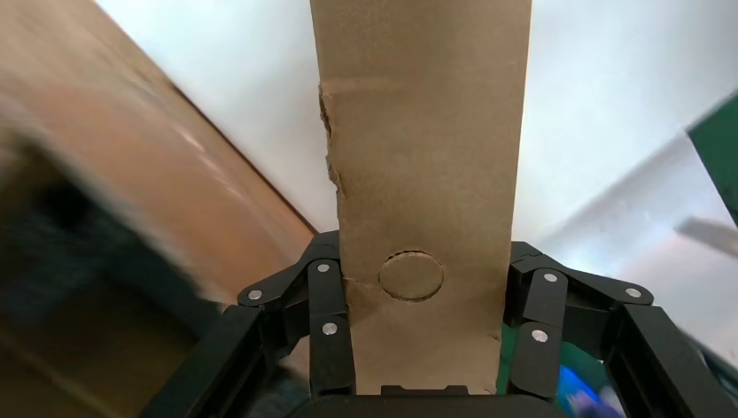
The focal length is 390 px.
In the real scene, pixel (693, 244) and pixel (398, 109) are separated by 98.8 cm, point to point.
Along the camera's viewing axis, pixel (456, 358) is 13.1 cm out.
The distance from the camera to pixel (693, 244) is 80.8 cm.
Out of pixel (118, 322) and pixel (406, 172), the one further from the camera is pixel (118, 322).
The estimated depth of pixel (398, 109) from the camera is 10.3 cm.
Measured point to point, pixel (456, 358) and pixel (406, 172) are 6.8 cm apart.
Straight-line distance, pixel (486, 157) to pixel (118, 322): 49.9 cm.
